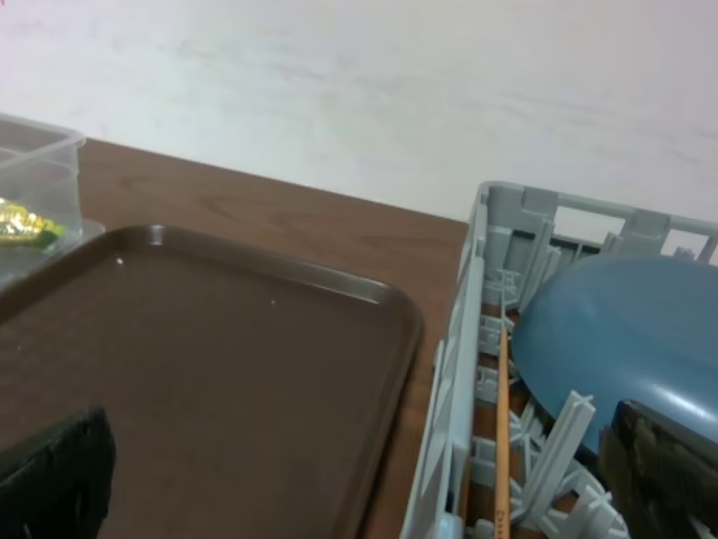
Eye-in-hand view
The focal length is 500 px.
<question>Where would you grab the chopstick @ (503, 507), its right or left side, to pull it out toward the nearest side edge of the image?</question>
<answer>right</answer>
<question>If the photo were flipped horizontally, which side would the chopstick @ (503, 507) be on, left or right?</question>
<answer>left</answer>
